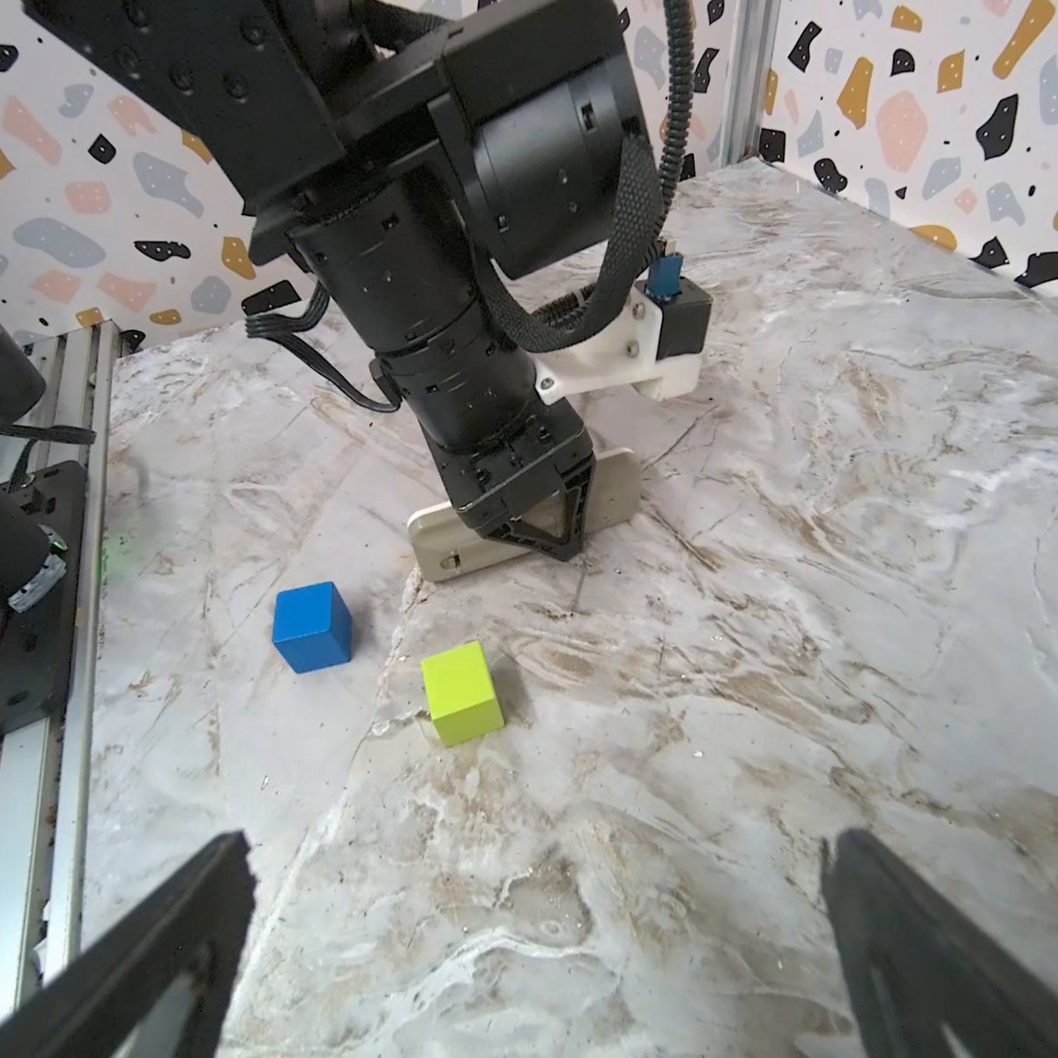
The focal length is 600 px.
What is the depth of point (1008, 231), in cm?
51.8
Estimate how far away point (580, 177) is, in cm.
18.8
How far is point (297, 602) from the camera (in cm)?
30.8
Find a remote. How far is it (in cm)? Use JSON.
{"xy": [441, 550], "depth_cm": 33.2}
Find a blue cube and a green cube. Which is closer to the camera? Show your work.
Blue cube: pixel (311, 627), depth ≈ 29.8 cm
Green cube: pixel (463, 692), depth ≈ 26.8 cm
Comparison: 26.8 < 29.8
Closer: green cube
